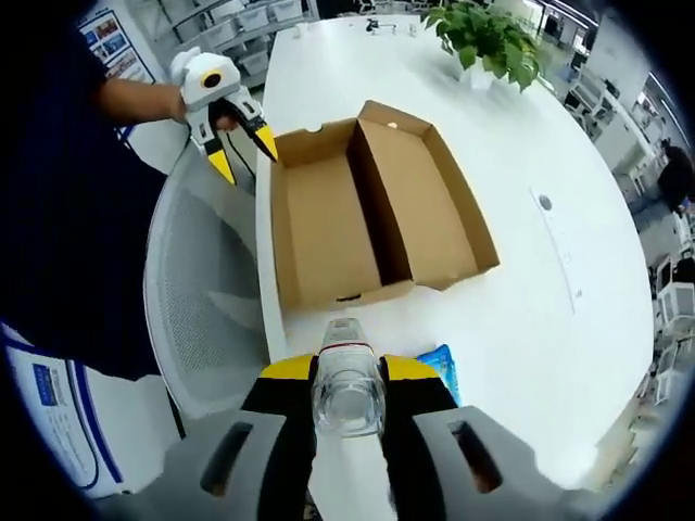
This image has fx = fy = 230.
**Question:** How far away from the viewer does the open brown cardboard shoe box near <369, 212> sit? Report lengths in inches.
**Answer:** ~14.9 inches

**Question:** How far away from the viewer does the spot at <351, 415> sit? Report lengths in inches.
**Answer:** ~2.7 inches

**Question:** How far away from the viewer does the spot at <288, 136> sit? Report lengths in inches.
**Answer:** ~13.6 inches

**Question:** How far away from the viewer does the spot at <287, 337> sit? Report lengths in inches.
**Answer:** ~13.0 inches

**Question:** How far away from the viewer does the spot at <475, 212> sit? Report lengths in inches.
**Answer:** ~12.7 inches

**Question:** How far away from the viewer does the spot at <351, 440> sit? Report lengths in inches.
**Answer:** ~10.5 inches

